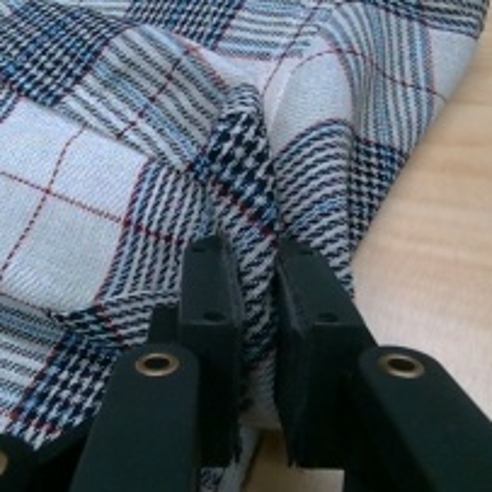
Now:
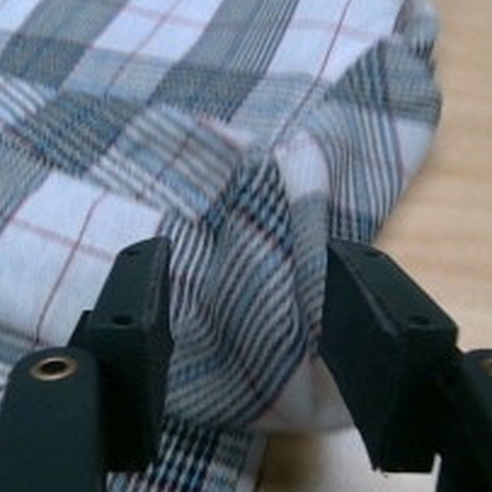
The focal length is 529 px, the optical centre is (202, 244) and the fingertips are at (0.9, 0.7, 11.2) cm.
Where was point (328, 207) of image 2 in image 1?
[350, 129]
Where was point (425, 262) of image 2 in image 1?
[471, 170]
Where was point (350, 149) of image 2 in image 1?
[373, 62]
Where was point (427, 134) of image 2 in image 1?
[466, 48]
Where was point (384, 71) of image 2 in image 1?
out of view
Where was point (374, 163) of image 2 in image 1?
[400, 81]
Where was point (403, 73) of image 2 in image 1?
out of view
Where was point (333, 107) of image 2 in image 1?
[355, 12]
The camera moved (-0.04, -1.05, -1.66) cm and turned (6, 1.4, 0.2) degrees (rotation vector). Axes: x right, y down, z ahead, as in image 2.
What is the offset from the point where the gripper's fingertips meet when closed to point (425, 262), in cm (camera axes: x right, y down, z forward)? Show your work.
Match in image 1: (471, 170)
Lens distortion: small
With the camera's turn undone = (471, 170) rotated by (-6, -1.4, -0.2) degrees = (452, 226)
Parallax in y = 226 - 262 = -36 px
Pixels from centre = 226 - 244 = -18 px
Depth = (focal length × move down - pixels from centre × move ahead) / parallax = (529 × (-1.05) - (-18) × (-1.66)) / (-36) = (-555.45 - 29.88) / (-36) = -585.33 / (-36) = 16.3 cm
Right of the camera = (x - centre x) × depth / focal length = (425 - 202) × 16.3 / 529 = 6.9 cm
Down from the camera = (y - centre y) × depth / focal length = (262 - 244) × 16.3 / 529 = 0.6 cm
Offset = (right, down, depth) - fingertips = (6.9, 0.6, 16.3) - (0.9, 0.7, 11.2) = (6.0, -0.1, 5.1) cm
Between the fingers? no
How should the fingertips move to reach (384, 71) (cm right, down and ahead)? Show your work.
Match in image 1: out of view, so can't triangulate
Estimated depth ≈ 18.2 cm
Right of the camera = (x - centre x) × depth / focal length = (384 - 202) × 18.2 / 529 = 6.3 cm
Down from the camera = (y - centre y) × depth / focal length = (71 - 244) × 18.2 / 529 = -6.0 cm
Offset = (right, down, depth) - fingertips = (6.3, -6.0, 18.2) - (0.9, 0.7, 11.2) = (5.4, -6.7, 7.0) cm
Between the fingers? no
